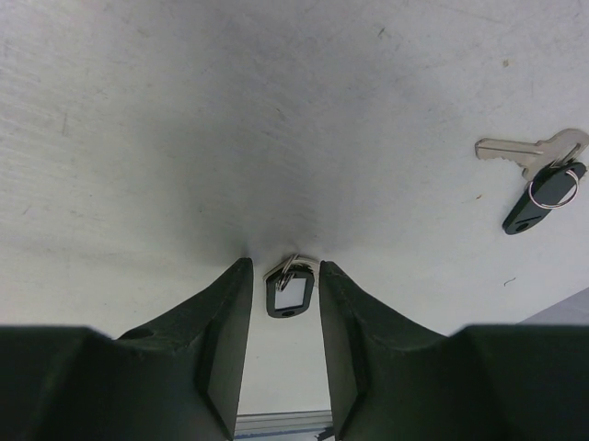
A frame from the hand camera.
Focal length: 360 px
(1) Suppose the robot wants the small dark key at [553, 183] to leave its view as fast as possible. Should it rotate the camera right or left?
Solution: left
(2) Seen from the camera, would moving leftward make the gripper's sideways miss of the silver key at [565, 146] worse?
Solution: yes
